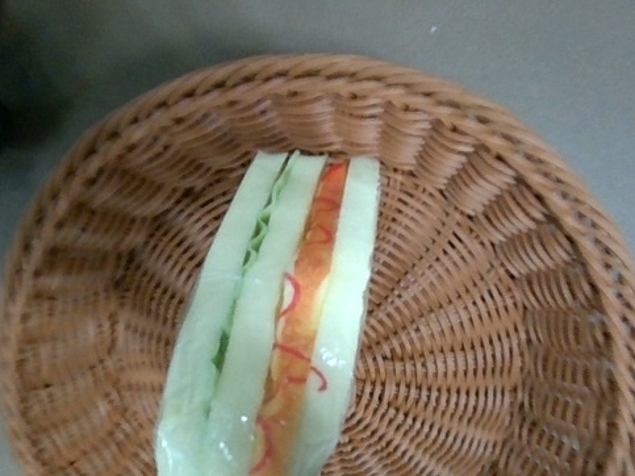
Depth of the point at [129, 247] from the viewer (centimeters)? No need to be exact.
26
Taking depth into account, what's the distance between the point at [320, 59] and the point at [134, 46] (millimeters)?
112
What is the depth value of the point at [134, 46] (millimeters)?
257
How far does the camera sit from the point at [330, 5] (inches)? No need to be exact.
10
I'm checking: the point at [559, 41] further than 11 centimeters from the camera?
Yep.
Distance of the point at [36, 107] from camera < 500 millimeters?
Yep.
